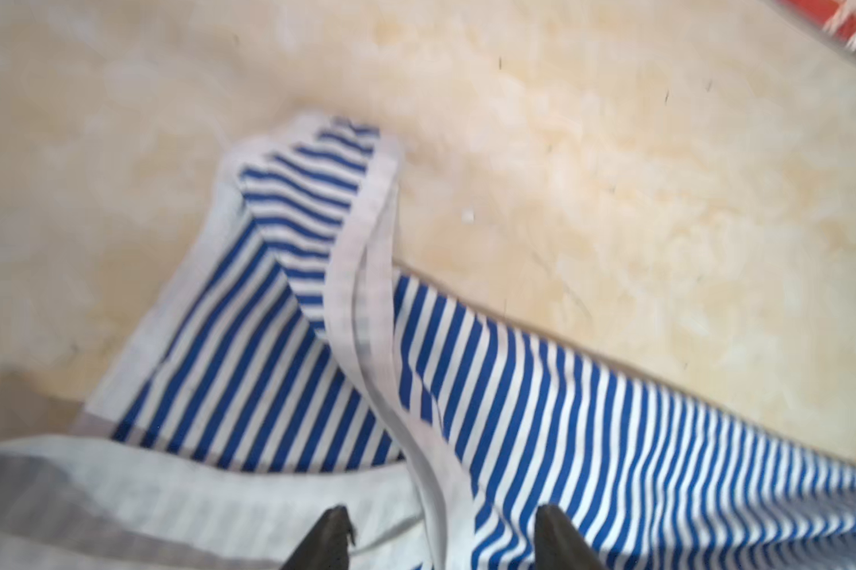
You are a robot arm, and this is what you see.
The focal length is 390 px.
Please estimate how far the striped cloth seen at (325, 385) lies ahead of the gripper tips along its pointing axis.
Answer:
about 7.7 centimetres
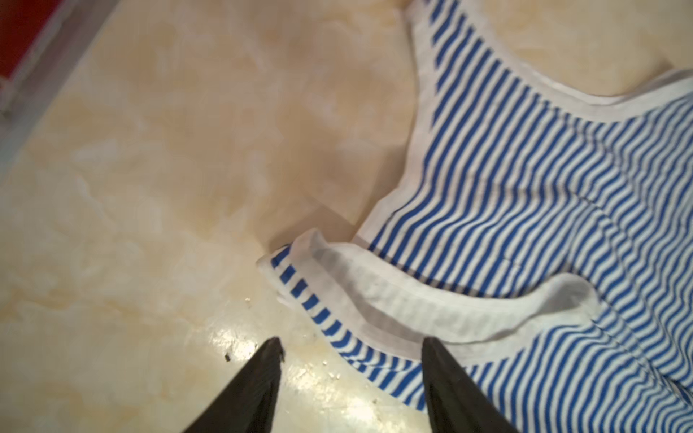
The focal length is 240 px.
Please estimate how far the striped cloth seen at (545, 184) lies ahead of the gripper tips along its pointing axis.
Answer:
about 11.1 centimetres
